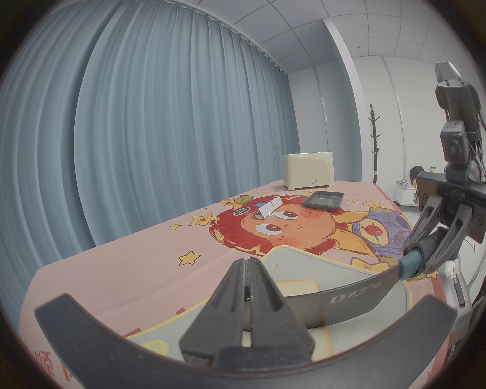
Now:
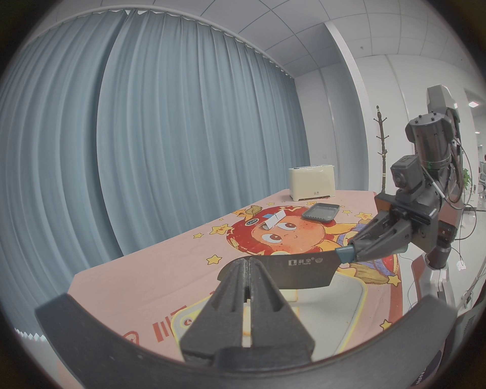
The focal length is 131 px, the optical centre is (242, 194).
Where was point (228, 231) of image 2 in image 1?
[212, 221]
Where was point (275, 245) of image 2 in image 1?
[273, 238]
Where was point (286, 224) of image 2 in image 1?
[285, 213]
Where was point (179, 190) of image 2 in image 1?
[161, 179]
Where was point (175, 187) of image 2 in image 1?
[156, 176]
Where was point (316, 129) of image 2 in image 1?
[307, 126]
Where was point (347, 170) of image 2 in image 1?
[338, 168]
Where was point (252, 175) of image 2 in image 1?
[242, 168]
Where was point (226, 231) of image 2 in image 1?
[210, 221]
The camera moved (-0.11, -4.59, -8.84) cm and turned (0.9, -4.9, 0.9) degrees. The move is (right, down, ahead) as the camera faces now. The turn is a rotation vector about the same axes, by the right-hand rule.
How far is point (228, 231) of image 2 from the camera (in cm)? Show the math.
In image 1: (212, 221)
Lens distortion: small
Corrected for the turn = (212, 221) rotated by (-0.9, 4.9, -0.9) degrees = (224, 223)
Disparity in y = 223 - 231 = -8 px, too small to triangulate
Depth by eye ≈ 39.4 cm
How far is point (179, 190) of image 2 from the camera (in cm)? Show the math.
In image 1: (161, 179)
Lens distortion: too large to triangulate
Depth by eye ≈ 91.2 cm
